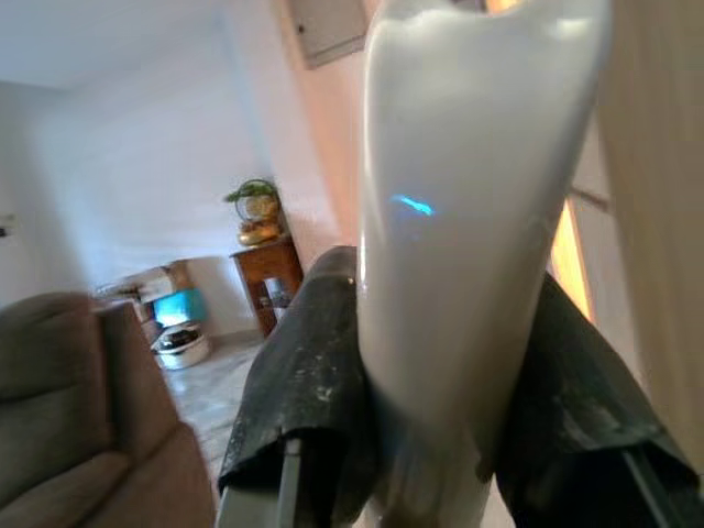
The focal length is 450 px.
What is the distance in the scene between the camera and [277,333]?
69 millimetres

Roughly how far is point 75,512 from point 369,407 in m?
1.119

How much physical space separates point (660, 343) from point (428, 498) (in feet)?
3.050

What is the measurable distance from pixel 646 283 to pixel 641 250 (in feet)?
0.197

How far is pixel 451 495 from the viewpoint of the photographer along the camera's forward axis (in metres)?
0.065

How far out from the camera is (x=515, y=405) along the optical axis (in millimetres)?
59

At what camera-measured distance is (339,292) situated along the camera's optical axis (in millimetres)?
67

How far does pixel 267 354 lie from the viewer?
0.208ft

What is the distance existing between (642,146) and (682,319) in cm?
30.9

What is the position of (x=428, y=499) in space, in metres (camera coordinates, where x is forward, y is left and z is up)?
(0.065, -0.011, -0.035)

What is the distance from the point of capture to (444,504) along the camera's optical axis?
0.217 ft

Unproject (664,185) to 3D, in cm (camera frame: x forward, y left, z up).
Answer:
(75.8, -53.4, 12.7)

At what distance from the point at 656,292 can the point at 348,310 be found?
2.955 ft

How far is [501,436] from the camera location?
0.204 ft

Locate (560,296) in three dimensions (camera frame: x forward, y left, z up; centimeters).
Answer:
(6.6, -3.1, -0.5)

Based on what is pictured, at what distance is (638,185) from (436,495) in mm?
870

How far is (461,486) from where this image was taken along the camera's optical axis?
65mm

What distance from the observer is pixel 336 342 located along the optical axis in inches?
2.35
